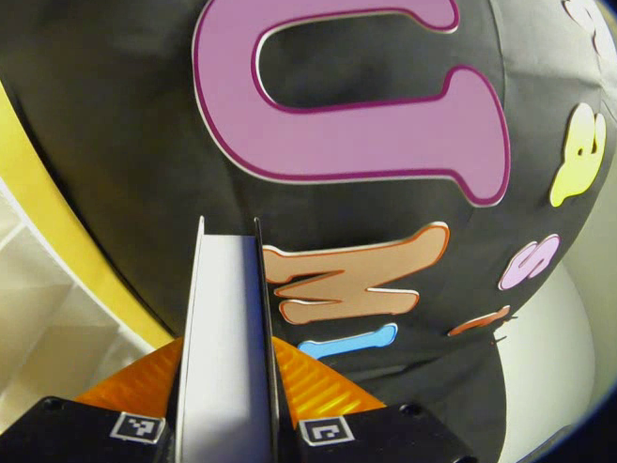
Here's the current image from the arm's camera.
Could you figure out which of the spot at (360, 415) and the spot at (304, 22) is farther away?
spot at (304, 22)
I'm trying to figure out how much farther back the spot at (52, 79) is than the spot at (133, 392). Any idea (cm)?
14.5
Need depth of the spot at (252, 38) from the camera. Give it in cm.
24.1
